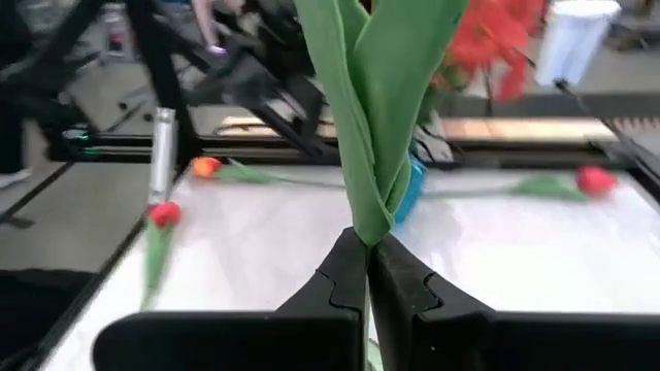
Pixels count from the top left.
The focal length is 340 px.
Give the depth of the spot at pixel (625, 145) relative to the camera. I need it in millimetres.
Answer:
roughly 554 mm
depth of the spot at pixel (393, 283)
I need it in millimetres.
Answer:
roughly 73 mm
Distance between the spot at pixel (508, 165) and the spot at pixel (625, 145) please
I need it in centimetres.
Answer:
roughly 20.5 cm
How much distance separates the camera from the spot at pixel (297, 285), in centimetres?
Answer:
roughly 38.3 cm
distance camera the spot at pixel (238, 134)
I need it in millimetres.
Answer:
roughly 635 mm
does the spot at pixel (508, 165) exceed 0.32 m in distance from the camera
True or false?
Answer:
true
